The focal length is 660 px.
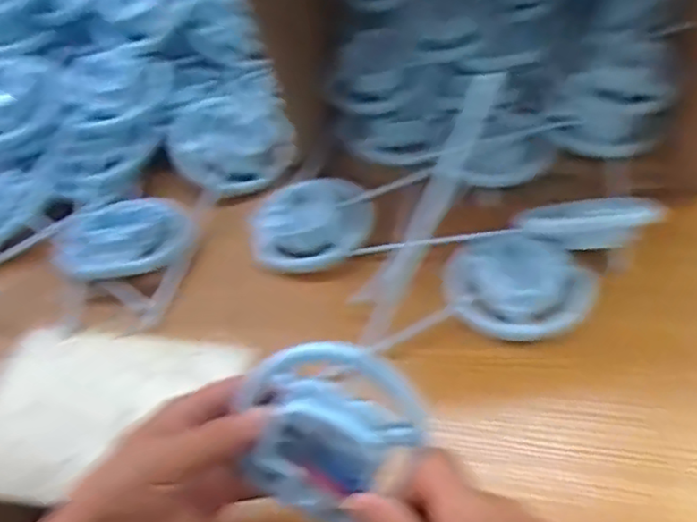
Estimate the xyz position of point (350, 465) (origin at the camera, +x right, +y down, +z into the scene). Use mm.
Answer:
(1, 106, 342)

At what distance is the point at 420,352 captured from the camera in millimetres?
504

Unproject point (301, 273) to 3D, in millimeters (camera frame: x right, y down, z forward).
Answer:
(-40, 11, 580)

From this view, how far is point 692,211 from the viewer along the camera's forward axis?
0.524 m

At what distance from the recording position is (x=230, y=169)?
0.673 meters

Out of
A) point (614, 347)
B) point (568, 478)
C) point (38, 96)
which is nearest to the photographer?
point (568, 478)

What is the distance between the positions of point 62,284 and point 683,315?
51.4 centimetres

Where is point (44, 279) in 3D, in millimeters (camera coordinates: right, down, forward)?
(-266, 16, 594)

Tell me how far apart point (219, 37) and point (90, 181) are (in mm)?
224

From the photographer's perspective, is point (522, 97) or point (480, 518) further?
point (522, 97)

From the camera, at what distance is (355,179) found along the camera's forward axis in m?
0.641

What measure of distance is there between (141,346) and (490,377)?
28.4 cm

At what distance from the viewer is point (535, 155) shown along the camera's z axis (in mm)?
586

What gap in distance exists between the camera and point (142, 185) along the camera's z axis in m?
0.688

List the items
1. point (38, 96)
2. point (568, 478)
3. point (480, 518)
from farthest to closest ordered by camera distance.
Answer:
1. point (38, 96)
2. point (568, 478)
3. point (480, 518)

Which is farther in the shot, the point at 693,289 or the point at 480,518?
the point at 693,289

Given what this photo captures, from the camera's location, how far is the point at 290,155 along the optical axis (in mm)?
695

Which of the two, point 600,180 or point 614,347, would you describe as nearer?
point 614,347

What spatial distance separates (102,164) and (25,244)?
0.120m

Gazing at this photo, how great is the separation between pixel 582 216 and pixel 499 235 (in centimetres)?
6.6

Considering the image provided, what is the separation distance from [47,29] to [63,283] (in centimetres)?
38.8

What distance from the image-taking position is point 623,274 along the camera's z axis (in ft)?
1.627

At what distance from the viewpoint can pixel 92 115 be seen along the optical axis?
68.7 cm
